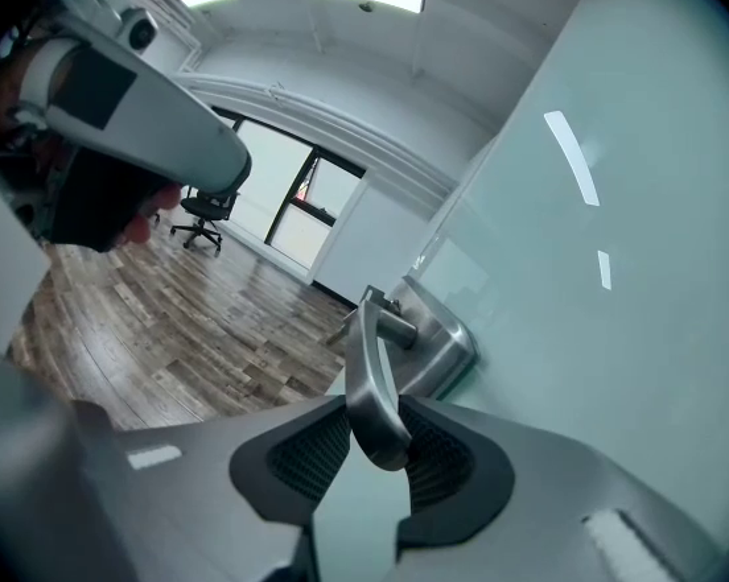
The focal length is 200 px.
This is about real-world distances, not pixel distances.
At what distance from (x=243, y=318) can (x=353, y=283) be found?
1.574 metres

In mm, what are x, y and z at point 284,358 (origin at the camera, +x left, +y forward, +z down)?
(611, 1424, 508)

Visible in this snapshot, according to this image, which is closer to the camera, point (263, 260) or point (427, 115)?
point (427, 115)

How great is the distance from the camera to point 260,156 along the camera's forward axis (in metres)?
2.870

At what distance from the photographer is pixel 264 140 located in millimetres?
2801

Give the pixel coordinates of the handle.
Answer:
(370, 355)

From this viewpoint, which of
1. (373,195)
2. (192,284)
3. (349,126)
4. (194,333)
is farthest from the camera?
(373,195)

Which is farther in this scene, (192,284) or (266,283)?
(266,283)

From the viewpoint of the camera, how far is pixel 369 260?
2711 mm

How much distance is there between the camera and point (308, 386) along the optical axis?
130.9 cm

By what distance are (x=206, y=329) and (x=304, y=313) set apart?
1032 millimetres

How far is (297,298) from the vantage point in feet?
7.703

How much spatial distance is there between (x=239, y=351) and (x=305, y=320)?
0.849 meters

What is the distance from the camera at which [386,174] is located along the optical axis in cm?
243.3

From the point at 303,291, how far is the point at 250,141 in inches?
114.58

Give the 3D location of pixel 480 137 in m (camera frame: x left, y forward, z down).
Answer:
(-1.468, 2.008, -2.015)

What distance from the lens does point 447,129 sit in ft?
6.777

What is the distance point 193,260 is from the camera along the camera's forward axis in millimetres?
1773
